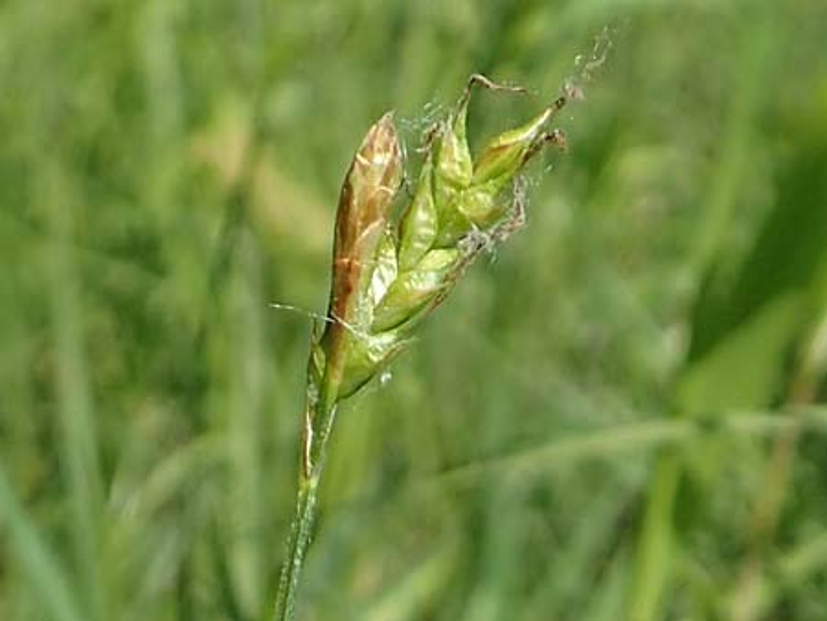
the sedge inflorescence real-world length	2.1 cm
